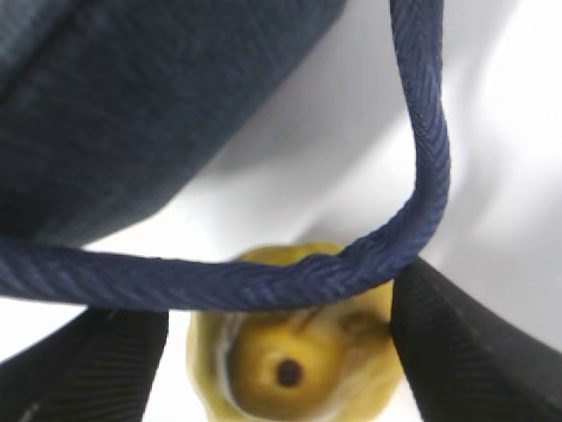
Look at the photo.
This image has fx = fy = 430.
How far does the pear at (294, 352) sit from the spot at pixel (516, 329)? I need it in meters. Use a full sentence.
distance from the spot at pixel (516, 329) to the pear at (294, 352) is roughly 0.048 metres
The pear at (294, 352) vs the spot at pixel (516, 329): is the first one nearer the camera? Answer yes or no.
no
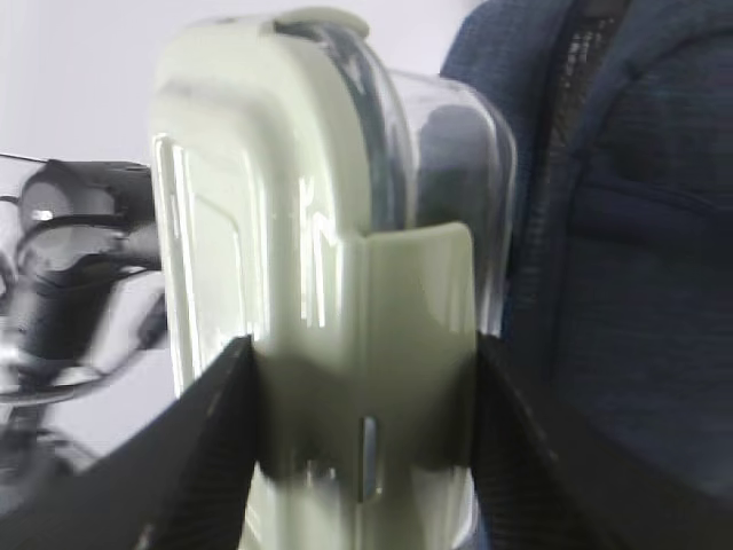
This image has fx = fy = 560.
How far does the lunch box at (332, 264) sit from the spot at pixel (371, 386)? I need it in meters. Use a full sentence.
distance from the spot at pixel (371, 386) to the lunch box at (332, 264) is roughly 0.021 metres
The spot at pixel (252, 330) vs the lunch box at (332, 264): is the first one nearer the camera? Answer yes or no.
no
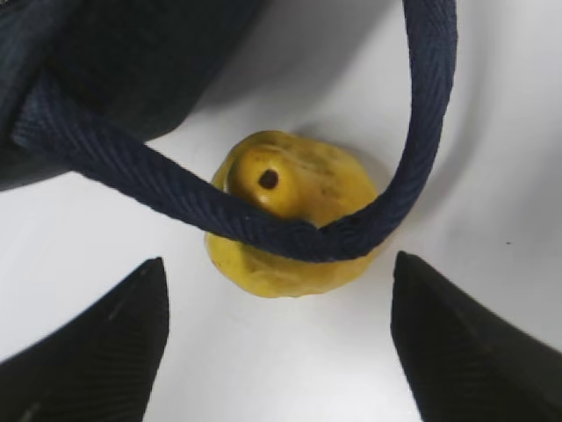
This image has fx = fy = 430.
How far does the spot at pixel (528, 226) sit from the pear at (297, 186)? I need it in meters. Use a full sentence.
distance from the pear at (297, 186) to the spot at pixel (528, 226) is roughly 0.106 metres
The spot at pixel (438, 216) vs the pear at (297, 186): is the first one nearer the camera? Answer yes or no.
no
